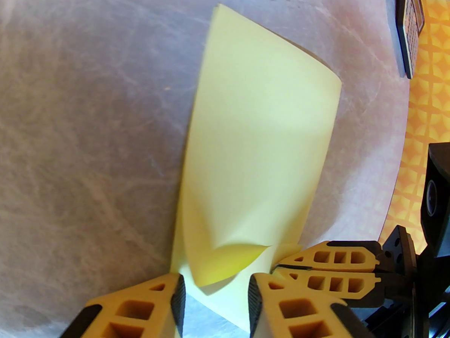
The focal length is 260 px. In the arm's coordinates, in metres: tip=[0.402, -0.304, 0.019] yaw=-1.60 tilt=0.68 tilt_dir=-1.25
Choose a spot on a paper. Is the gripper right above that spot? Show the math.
Paper: pixel (264, 110)
Spot straight below the gripper: (186, 263)
Offset right in the image ≈ 0.039 m
Offset up in the image ≈ 0.059 m
Image right, in the arm's axes = (cos(yaw), sin(yaw)) = (cos(-1.60), sin(-1.60)) = (-0.029, -1.000)
Image up, in the arm's axes = (-sin(yaw), cos(yaw)) = (1.000, -0.029)
Move = offset right × image right + offset up × image up = 0.039 × (-0.029, -1.000) + 0.059 × (1.000, -0.029) = (0.058, -0.041) m
Goal = tip + move = (0.402, -0.304) + (0.058, -0.041) = (0.460, -0.345) m
Distance to move = √(0.058² + (-0.041)²) = 0.071 m
Lined up (within 0.02 m)? 0.071 ≥ 0.02, so no
